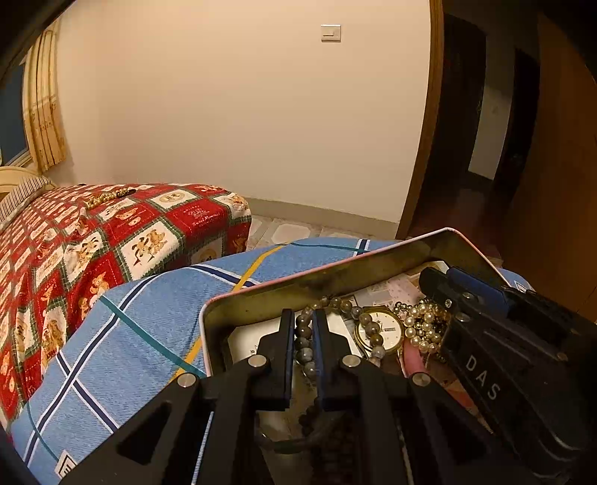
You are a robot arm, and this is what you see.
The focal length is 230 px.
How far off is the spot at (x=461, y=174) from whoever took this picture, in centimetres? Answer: about 215 centimetres
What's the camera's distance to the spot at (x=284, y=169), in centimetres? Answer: about 117 centimetres
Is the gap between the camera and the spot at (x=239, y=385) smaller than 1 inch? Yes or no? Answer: no
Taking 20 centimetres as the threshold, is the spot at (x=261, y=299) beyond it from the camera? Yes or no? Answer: no
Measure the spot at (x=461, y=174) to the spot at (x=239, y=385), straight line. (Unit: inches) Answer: about 120 inches
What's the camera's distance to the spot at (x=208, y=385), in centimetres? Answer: about 7 centimetres
